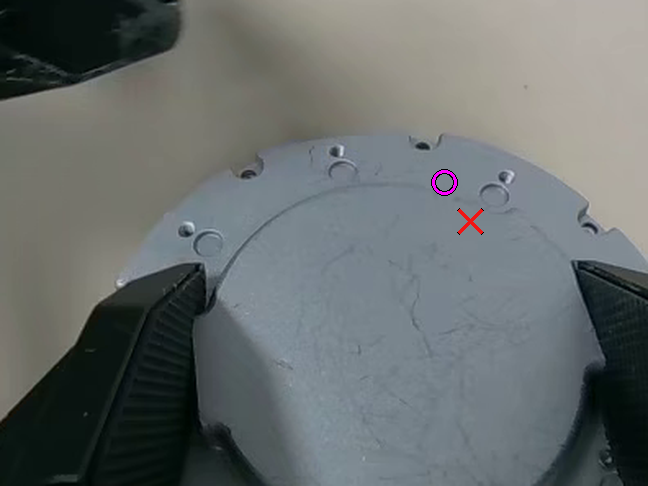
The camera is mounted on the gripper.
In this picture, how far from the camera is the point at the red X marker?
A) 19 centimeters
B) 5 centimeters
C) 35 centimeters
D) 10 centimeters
D) 10 centimeters
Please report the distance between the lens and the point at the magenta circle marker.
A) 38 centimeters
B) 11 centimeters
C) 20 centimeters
B) 11 centimeters
